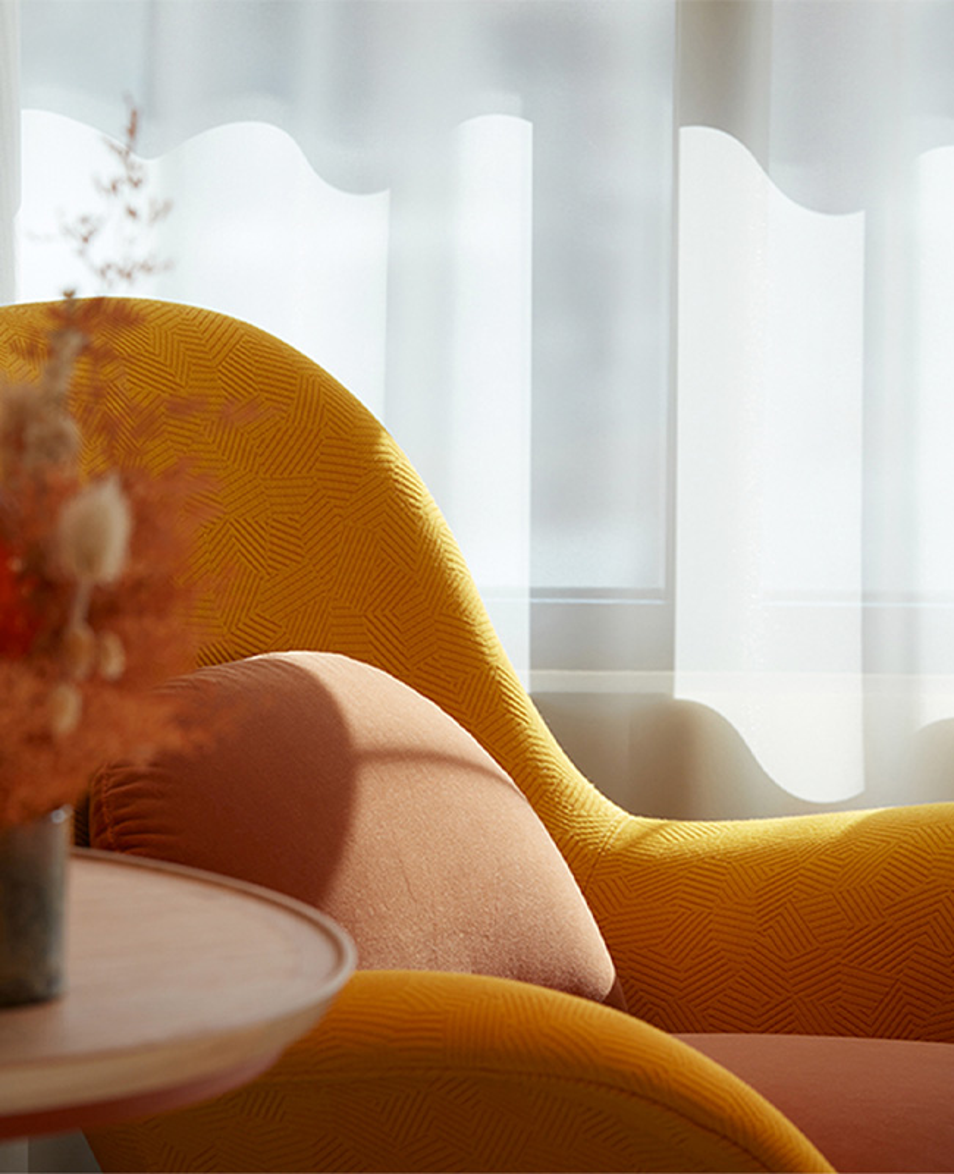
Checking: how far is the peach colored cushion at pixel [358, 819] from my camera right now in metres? 1.61 meters.
